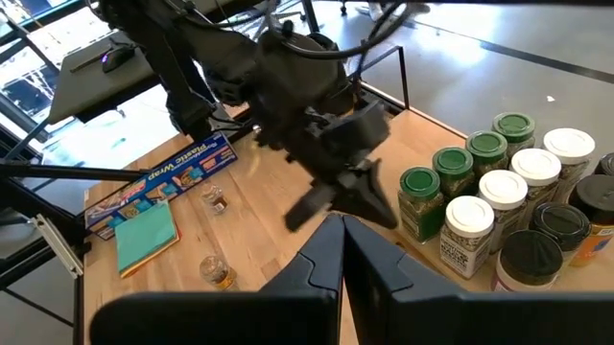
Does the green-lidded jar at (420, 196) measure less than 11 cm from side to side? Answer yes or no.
Yes
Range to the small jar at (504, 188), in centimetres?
Looking through the camera, the small jar at (504, 188) is about 32.4 cm away.
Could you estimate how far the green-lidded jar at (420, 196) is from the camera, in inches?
The green-lidded jar at (420, 196) appears at a camera distance of 13.8 in.
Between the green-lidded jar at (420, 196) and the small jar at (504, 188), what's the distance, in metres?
The vector from the green-lidded jar at (420, 196) to the small jar at (504, 188) has a length of 0.084 m.
